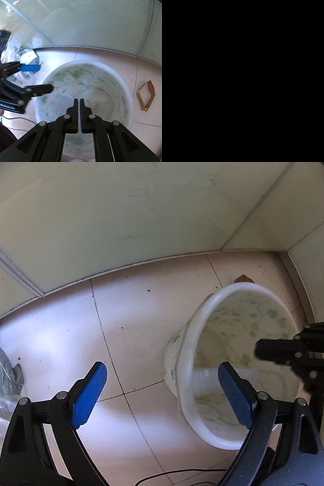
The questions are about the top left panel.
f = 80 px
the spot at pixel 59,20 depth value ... 5.1 in
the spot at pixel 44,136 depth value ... 2.0 in
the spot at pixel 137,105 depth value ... 6.3 in
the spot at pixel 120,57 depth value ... 8.1 in
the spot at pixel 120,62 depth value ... 8.0 in
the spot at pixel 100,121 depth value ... 2.6 in
